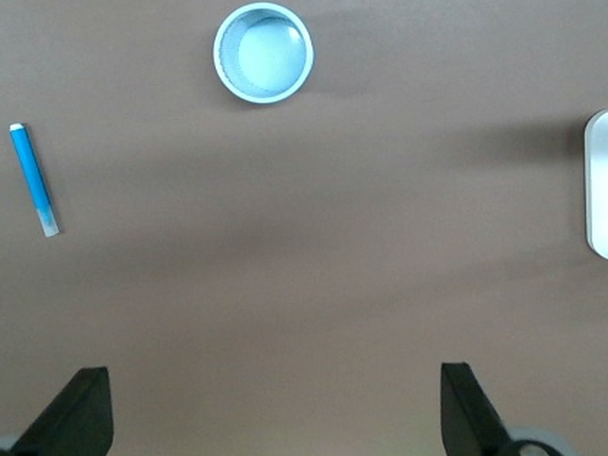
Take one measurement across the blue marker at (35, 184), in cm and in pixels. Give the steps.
Real size ≈ 13.1 cm
Edge pixels: (16, 125), (52, 235)
Size in the image = sqrt((52 - 16)^2 + (235 - 125)^2) = 116 px
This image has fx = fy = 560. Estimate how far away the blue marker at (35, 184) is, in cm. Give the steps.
Depth = focal length * real size / size in the image = 560 * 13.1 / 116 = 63.2 cm
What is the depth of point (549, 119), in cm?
60.8
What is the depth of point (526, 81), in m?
0.601
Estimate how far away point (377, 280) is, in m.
0.653
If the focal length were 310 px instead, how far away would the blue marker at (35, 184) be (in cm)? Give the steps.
Depth = focal length * real size / size in the image = 310 * 13.1 / 116 = 35.0 cm
